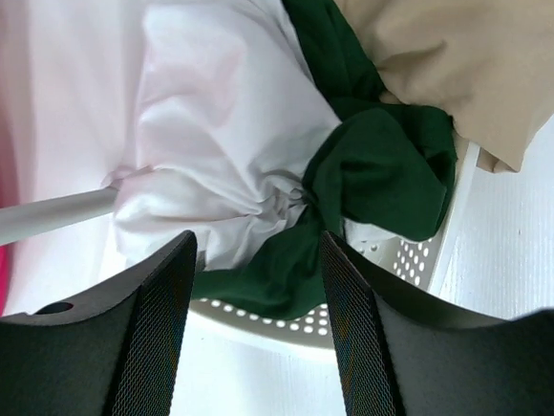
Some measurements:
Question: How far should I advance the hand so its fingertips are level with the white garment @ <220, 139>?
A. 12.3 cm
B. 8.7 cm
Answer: B

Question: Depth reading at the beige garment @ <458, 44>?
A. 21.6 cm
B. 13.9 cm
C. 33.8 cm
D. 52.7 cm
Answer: A

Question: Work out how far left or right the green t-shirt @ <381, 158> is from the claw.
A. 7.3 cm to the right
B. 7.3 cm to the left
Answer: A

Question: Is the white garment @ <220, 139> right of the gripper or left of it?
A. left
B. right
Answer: A

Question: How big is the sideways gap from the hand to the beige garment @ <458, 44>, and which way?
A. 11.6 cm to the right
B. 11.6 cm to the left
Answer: A

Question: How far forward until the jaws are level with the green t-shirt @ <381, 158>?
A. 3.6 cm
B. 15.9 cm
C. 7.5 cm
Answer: C

